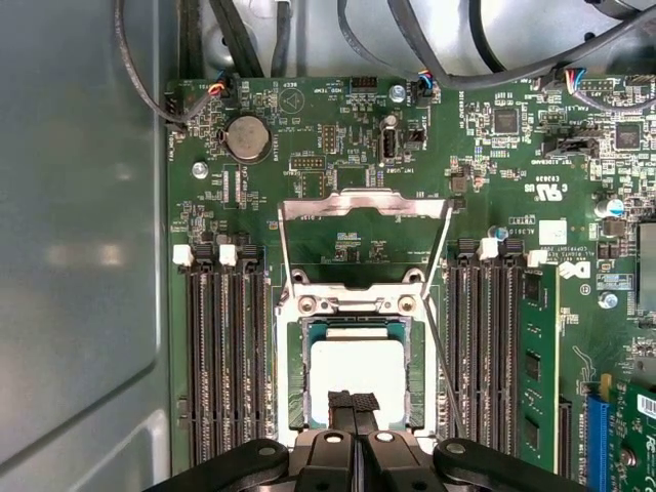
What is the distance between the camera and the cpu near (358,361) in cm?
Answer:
18.6
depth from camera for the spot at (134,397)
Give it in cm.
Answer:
16.6
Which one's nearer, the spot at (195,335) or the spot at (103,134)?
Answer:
spot at (103,134)
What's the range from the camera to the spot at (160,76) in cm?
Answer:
18.9
